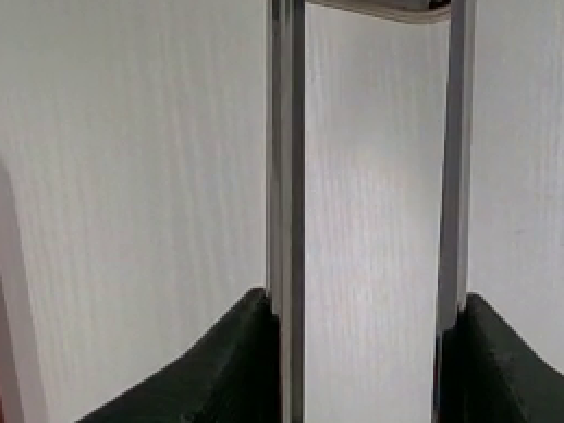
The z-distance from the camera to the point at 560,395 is 9.4 cm.
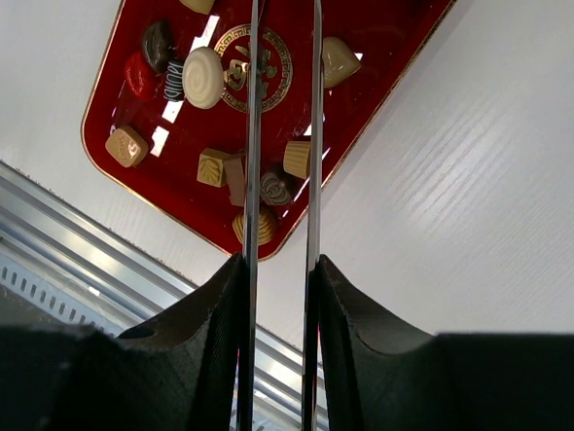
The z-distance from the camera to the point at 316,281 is 12.6 cm.
